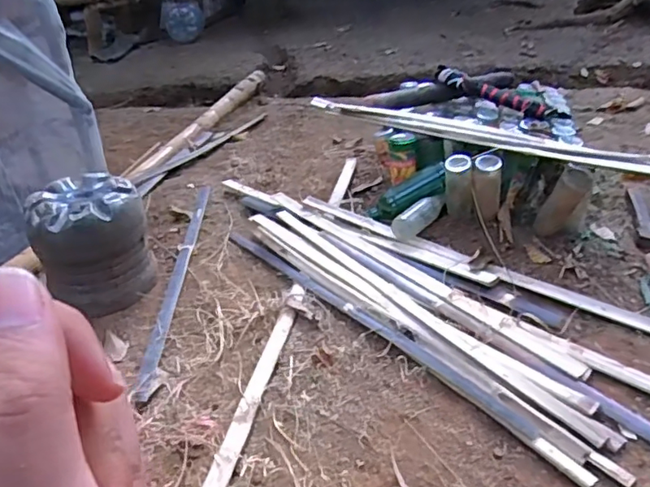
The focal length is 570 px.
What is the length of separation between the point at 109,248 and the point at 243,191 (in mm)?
580

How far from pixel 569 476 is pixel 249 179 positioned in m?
1.259

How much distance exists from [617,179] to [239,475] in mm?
1327

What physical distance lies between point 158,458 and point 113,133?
203.8cm

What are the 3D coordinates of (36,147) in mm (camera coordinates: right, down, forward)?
(-952, -317, 1838)

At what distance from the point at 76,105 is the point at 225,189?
1.842 ft

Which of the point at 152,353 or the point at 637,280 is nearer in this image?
the point at 152,353

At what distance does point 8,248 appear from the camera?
1.494 meters

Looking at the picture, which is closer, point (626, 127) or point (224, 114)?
point (626, 127)

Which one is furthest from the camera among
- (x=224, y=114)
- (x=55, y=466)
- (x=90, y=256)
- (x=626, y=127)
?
(x=224, y=114)

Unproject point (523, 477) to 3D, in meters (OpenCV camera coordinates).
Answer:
(0.286, 0.339, 0.834)

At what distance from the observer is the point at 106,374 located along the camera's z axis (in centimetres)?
13.7

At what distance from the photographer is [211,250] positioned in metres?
1.423

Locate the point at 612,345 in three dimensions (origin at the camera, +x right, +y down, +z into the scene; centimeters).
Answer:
(52.0, 18.5, 105.3)

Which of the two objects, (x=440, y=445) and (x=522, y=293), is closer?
(x=440, y=445)

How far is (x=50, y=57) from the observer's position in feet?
5.493

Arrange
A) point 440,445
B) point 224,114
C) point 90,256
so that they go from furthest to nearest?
1. point 224,114
2. point 90,256
3. point 440,445

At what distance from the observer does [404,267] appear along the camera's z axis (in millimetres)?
1246

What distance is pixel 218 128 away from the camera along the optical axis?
2.267m

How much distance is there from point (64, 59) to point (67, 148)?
0.284 meters

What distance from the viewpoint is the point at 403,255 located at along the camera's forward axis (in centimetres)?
128.5

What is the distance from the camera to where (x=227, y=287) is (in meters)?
1.281

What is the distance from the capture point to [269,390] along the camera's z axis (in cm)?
100.7
